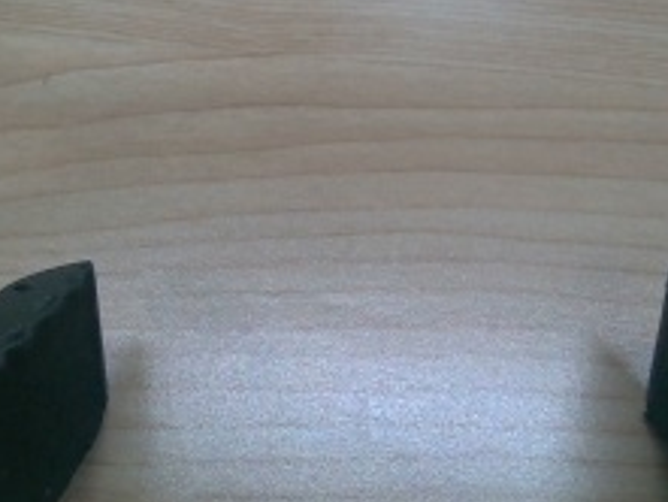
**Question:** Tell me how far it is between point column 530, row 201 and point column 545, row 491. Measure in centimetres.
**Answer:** Looks like 5.1 centimetres.

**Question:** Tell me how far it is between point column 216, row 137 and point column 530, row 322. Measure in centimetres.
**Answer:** Looks like 6.7 centimetres.

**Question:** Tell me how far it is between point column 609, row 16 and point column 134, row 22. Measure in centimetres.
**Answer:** Looks like 10.3 centimetres.

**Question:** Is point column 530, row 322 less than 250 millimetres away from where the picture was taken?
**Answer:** Yes

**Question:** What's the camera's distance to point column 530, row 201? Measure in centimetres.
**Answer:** 12.1 centimetres or so.

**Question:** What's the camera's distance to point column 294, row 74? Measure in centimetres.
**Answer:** It's roughly 13.4 centimetres from the lens.

